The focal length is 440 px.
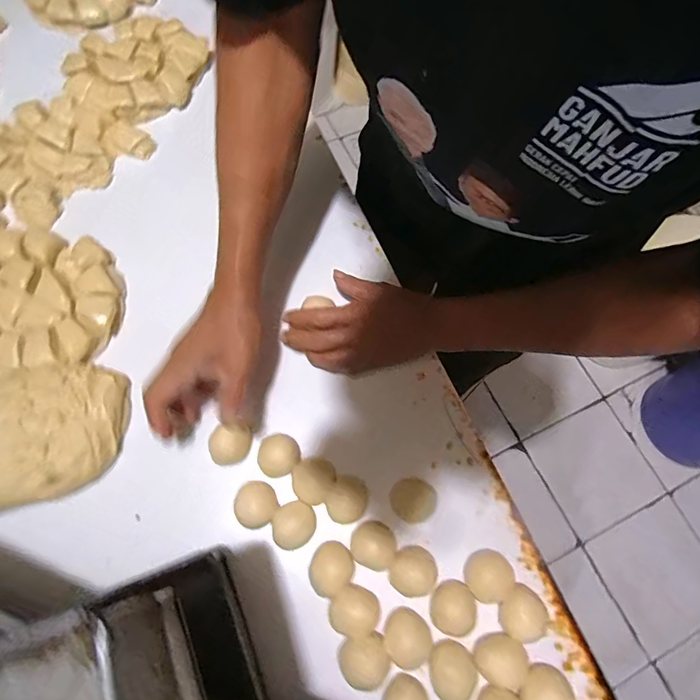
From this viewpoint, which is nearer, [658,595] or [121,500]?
[121,500]

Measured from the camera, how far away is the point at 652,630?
114.3 centimetres

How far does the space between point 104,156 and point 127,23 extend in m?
0.241

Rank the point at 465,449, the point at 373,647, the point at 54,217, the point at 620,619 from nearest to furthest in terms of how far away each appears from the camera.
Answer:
the point at 373,647
the point at 465,449
the point at 54,217
the point at 620,619

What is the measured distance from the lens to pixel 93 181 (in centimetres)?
56.6

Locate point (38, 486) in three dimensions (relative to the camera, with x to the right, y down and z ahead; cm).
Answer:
(-30.4, 13.4, 42.8)

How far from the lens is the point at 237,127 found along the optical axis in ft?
1.202

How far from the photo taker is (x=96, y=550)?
51.9 cm

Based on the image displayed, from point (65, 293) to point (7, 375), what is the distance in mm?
105

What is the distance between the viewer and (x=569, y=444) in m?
1.251

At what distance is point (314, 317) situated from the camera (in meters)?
0.467

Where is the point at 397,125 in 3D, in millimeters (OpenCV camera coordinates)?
(37, -174, 340)

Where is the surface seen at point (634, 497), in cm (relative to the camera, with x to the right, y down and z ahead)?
(78.6, 40.7, 120.8)

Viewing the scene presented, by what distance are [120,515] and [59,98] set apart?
549mm

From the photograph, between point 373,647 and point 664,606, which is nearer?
point 373,647

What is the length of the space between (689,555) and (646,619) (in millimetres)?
221

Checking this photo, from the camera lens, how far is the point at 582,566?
113.9 centimetres

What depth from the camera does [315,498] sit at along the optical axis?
17.66 inches

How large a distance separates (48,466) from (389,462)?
0.344 m

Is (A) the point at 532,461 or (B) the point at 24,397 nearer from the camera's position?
(B) the point at 24,397

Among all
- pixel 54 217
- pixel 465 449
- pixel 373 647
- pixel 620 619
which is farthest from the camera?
pixel 620 619

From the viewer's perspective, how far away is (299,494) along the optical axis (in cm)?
45.2

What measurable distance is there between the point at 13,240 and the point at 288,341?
363 millimetres
